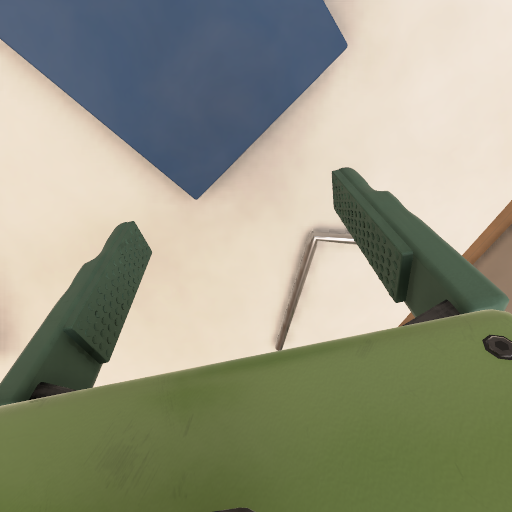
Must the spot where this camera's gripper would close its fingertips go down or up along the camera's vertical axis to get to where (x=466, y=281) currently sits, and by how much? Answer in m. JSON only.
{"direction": "down", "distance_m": 0.028}

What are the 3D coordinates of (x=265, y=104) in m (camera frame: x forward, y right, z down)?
(0.160, 0.006, -0.090)

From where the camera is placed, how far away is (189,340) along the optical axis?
0.330 metres

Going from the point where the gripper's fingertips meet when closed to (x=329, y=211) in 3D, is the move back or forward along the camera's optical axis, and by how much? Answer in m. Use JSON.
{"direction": "forward", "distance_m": 0.091}

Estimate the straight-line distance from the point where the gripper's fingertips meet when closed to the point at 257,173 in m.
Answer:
0.079

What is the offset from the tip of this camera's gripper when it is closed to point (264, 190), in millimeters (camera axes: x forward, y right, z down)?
(75, 18, -31)

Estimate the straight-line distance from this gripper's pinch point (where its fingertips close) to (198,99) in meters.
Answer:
0.073

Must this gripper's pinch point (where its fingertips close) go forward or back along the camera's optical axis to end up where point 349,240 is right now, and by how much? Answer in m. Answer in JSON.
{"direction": "forward", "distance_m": 0.099}

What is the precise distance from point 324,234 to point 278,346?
0.166m

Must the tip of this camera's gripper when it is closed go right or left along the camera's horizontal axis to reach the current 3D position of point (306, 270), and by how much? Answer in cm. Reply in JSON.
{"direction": "right", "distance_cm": 6.0}

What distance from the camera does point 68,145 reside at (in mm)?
188

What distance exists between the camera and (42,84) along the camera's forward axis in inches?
6.54

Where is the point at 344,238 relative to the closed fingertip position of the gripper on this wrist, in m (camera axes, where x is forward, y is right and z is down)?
(0.098, 0.091, 0.006)

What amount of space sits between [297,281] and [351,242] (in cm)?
6.5

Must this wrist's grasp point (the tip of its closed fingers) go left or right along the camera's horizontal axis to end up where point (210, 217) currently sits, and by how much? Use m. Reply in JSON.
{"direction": "left", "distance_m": 0.028}

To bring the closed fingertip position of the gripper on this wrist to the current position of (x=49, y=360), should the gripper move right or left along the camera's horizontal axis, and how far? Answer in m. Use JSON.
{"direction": "left", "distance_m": 0.051}

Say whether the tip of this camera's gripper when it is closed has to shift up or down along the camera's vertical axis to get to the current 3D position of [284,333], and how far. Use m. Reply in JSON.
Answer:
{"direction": "down", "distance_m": 0.114}

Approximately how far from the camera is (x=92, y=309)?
9.7 centimetres

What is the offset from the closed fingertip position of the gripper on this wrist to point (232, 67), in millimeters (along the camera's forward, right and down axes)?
(4, -2, -82)
